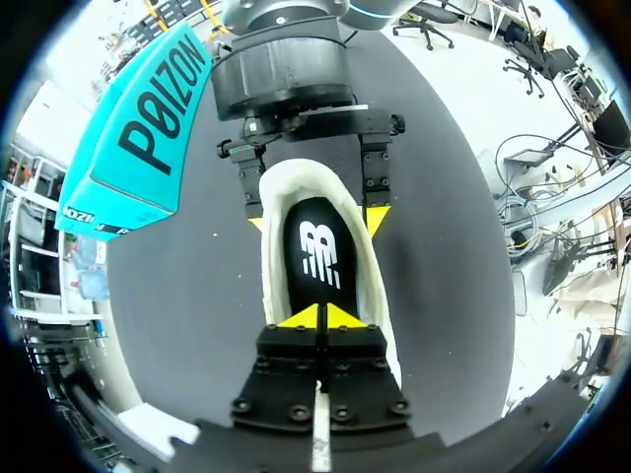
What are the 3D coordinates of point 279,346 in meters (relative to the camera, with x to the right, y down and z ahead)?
(-0.016, 0.046, 0.074)

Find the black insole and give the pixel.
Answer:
(320,251)

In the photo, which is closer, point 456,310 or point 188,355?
point 456,310

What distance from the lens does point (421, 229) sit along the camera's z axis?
202 mm

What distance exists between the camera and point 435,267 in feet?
0.632

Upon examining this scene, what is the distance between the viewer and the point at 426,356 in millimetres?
175

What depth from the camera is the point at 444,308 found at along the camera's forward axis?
18.3cm

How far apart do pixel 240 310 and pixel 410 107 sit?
0.341 meters

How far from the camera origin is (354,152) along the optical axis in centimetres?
22.8

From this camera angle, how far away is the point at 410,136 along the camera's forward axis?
0.224 metres

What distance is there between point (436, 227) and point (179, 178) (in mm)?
351

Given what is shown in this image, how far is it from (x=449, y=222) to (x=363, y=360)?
18.9 cm

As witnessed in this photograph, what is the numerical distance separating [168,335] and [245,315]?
0.153m

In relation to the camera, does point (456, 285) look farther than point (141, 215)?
No

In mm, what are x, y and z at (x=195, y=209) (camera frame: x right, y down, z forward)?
(-168, -31, 244)

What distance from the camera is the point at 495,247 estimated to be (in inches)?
7.26

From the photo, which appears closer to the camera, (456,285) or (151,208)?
(456,285)

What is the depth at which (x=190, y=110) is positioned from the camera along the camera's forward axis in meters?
0.273
